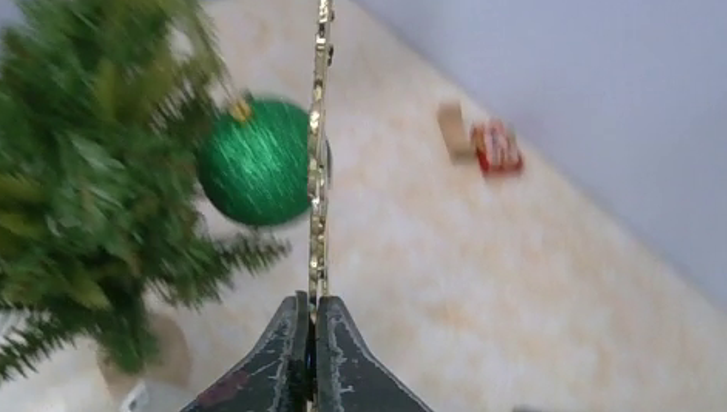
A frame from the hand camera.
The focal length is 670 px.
1. how much further back is the point at column 630, row 332 compared to the point at column 91, row 216
Tell me briefly.
The point at column 630, row 332 is 35.9cm farther back.
2. how much further back is the point at column 607, row 37 compared to the point at column 218, row 176
Tell me briefly.
The point at column 607, row 37 is 33.8cm farther back.
3. how much further back is the point at column 517, row 287 compared to the point at column 715, row 27
Tell me briefly.
The point at column 517, row 287 is 9.4cm farther back.
4. Where along the depth axis is the point at column 434, row 368, counting from the camera? Tell me briefly.
Roughly 63.6cm from the viewpoint.
